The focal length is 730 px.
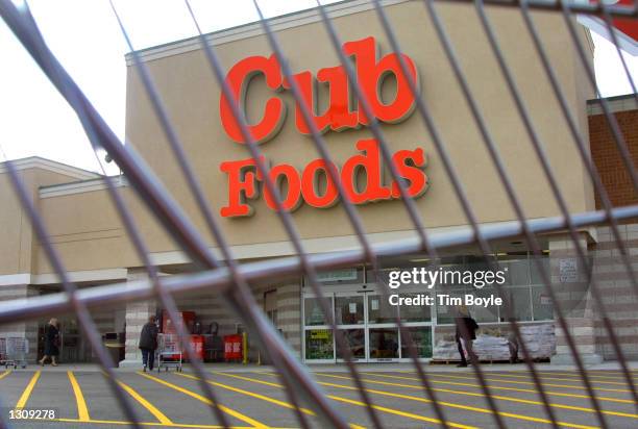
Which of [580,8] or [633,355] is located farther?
[633,355]

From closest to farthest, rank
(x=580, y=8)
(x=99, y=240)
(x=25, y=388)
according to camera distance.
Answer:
(x=580, y=8) < (x=25, y=388) < (x=99, y=240)

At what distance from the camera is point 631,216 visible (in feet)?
9.07

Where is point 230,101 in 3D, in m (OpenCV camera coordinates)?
(-0.22, -0.28, 1.82)

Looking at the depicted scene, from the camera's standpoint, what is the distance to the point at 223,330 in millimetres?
24875

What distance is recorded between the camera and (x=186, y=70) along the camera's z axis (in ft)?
70.0

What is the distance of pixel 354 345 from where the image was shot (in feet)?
65.8

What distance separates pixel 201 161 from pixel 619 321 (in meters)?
11.9

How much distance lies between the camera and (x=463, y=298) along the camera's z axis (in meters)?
18.4

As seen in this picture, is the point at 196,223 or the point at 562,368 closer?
the point at 562,368

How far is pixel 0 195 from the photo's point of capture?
2716 centimetres

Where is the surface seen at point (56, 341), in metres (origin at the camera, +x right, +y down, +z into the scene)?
(-8.28, 4.00, 23.00)

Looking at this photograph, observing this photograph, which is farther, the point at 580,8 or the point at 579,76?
the point at 579,76

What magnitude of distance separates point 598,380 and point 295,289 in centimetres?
1002

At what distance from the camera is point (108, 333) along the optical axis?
2391cm

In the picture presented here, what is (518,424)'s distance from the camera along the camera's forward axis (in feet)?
24.5

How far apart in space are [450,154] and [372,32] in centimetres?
387

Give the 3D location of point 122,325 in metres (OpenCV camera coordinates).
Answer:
(-6.59, 3.72, 24.42)

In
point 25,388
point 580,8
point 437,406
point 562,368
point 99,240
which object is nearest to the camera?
point 437,406

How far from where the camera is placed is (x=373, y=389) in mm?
11438

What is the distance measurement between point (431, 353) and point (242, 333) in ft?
22.5

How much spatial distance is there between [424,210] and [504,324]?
3438mm

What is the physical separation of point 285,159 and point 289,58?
8.86 ft
